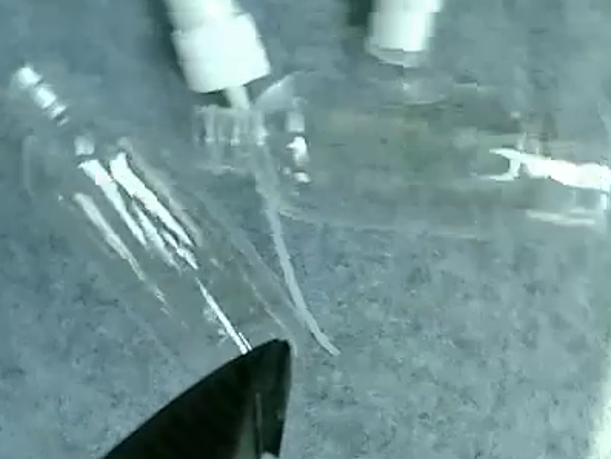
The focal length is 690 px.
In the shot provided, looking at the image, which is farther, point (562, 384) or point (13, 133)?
point (562, 384)

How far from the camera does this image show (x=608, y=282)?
23.5 centimetres

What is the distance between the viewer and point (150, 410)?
26.3cm

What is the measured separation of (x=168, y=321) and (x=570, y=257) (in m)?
0.14

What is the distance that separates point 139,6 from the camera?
200 millimetres

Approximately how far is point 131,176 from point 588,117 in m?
0.14

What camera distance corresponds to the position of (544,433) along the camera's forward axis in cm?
26.3

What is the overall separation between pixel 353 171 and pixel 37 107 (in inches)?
3.80

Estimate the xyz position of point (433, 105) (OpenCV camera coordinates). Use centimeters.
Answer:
(3.9, -3.8, 21.0)

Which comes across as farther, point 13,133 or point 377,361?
point 377,361

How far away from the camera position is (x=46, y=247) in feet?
0.76

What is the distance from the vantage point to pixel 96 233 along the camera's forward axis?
0.23 metres

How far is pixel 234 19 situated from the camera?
0.627 ft

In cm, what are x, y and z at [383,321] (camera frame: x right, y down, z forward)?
(2.8, 3.2, 24.3)

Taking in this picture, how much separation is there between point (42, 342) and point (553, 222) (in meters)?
0.18

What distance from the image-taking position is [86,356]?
0.25 meters

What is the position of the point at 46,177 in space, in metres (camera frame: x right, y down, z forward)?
(-0.080, -0.016, 0.222)

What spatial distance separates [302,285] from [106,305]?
6.7 cm

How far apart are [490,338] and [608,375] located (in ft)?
0.16

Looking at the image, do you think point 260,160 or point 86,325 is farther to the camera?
point 86,325

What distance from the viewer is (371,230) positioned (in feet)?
0.75
